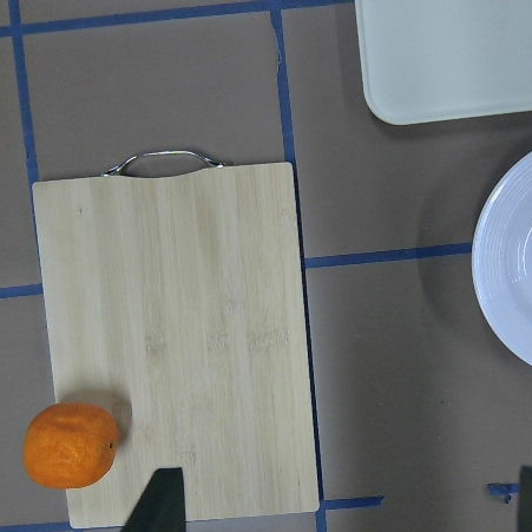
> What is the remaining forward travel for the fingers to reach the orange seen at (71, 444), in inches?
11.2in.
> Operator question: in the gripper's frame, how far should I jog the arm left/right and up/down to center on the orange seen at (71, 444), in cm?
20.9cm left, then 10.8cm down.
